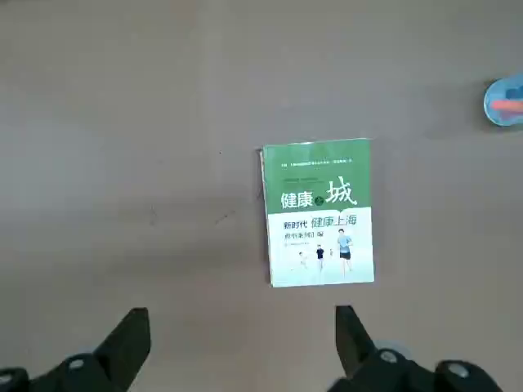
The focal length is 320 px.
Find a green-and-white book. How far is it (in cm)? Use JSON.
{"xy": [318, 213], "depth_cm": 52.4}
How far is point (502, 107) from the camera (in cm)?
53.8
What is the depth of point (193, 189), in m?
0.56
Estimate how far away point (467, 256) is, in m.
0.57
